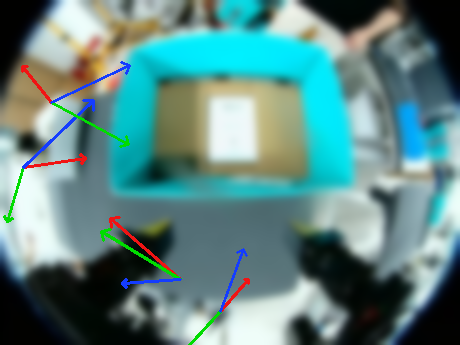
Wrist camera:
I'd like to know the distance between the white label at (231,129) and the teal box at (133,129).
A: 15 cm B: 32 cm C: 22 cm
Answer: C
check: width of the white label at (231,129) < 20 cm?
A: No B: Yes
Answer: B
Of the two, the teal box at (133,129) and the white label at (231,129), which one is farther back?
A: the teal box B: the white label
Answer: B
